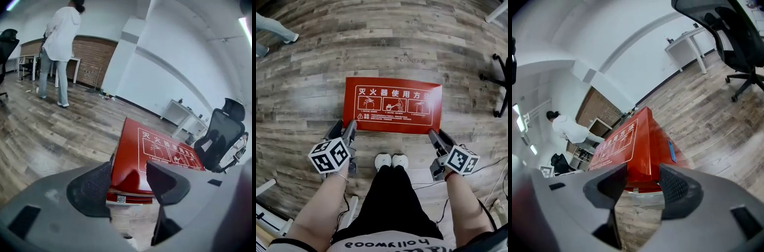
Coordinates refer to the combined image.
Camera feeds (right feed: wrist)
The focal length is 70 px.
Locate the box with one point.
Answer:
(629, 143)

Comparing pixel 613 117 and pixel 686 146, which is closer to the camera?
pixel 686 146

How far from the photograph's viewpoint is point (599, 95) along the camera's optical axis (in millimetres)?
2078

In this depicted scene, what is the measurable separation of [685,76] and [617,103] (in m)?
1.87

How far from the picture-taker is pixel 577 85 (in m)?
1.75

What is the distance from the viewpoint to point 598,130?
289.4 cm

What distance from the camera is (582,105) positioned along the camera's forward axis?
2.23 meters

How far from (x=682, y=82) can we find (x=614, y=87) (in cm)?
161.9

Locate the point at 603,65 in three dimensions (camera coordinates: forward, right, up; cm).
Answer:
(149.7, -89.1, 153.3)

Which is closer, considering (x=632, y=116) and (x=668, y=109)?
(x=668, y=109)

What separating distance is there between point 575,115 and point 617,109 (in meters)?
1.67

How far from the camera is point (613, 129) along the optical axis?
8.677ft

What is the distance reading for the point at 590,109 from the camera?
2.37 metres

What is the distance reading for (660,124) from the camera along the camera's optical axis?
98.0cm

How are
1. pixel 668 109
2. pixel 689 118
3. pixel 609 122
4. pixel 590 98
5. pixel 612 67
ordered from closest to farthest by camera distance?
1. pixel 689 118
2. pixel 668 109
3. pixel 612 67
4. pixel 590 98
5. pixel 609 122

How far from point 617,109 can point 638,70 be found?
4.239ft

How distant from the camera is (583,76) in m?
1.43

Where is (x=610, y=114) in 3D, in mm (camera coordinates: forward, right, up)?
(2492, -946, 401)
